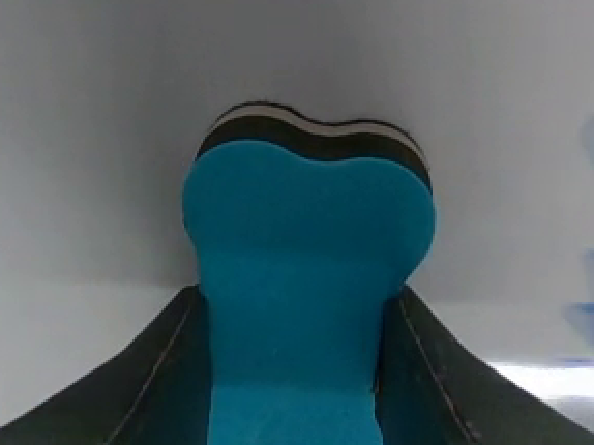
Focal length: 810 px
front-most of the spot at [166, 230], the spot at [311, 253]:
the spot at [311, 253]
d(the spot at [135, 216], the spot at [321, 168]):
5 centimeters
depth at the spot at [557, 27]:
14 centimeters
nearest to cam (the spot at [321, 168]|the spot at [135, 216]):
the spot at [321, 168]
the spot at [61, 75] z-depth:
15 centimeters
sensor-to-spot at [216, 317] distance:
14 centimeters
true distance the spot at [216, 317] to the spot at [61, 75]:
5 centimeters
